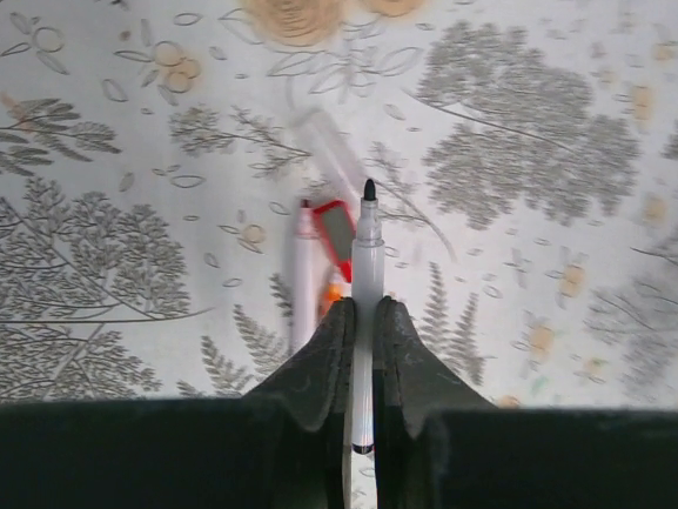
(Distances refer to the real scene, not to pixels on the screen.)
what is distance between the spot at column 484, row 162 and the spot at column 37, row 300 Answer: approximately 188mm
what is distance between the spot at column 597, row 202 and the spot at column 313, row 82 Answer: approximately 155mm
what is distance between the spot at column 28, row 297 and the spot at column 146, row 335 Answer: approximately 42mm
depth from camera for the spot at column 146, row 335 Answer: approximately 202mm
